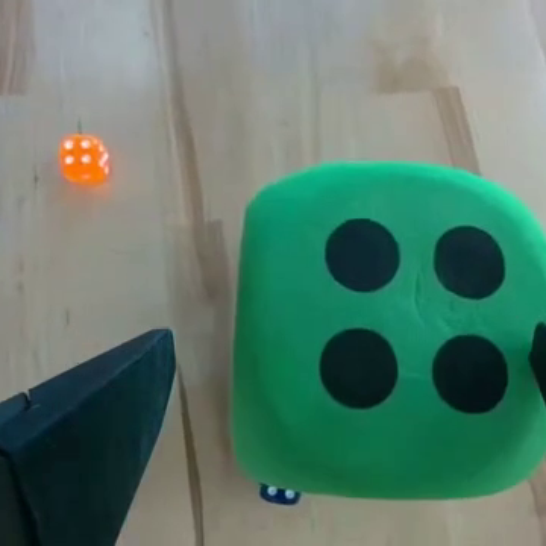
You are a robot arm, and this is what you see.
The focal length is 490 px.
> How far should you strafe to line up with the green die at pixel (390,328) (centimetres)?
0.5cm right
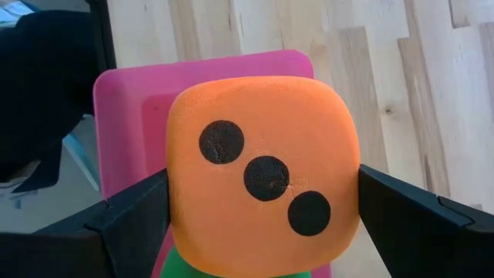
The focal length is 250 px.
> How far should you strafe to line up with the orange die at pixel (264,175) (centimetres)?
0.4cm left
